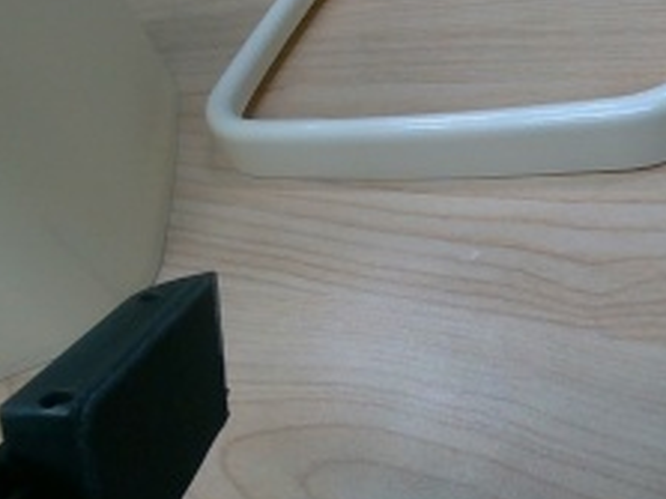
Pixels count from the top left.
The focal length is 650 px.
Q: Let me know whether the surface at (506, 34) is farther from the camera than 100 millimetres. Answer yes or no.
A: yes
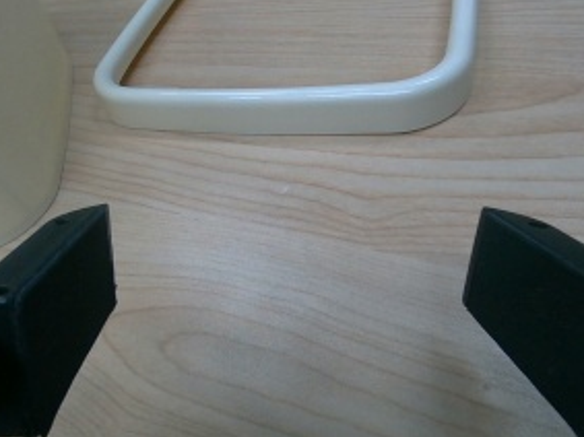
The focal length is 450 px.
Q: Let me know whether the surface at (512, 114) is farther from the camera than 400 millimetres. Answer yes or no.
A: no
